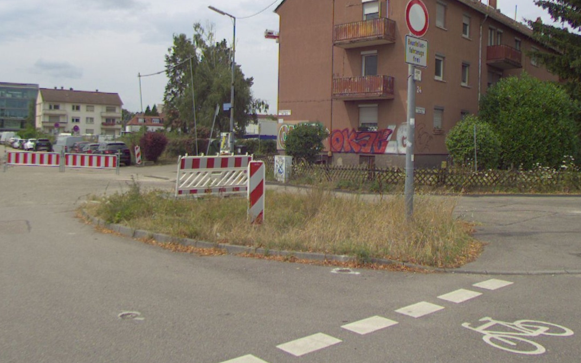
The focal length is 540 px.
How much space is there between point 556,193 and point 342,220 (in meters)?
10.7

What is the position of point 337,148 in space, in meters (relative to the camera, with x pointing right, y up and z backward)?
(2.65, 1.81, -30.13)

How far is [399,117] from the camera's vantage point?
27.6 m

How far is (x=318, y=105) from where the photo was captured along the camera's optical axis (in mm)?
30908

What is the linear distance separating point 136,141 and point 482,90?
2293cm

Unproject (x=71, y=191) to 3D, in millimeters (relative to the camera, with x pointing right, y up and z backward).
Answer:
(-6603, -292, -16064)

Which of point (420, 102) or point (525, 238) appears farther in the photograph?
point (420, 102)

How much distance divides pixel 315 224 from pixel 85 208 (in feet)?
19.1

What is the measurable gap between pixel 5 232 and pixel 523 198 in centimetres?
1244

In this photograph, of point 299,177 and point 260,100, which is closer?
point 299,177

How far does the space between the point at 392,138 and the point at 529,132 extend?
6.61m

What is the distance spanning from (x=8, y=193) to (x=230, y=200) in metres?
8.96

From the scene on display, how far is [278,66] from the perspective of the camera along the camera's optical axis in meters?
32.6

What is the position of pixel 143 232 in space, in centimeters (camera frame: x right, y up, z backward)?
(-240, -79, -880)

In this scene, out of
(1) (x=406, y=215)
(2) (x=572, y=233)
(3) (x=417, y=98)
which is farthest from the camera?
(3) (x=417, y=98)

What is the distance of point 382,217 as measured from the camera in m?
8.42

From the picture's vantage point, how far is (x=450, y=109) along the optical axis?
97.9 feet

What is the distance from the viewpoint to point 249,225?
8.42m

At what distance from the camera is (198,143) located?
3578 centimetres

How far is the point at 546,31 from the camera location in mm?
29844

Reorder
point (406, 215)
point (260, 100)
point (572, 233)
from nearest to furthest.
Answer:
point (406, 215), point (572, 233), point (260, 100)

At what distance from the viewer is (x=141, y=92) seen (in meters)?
35.0

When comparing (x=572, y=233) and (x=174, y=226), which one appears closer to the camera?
(x=174, y=226)
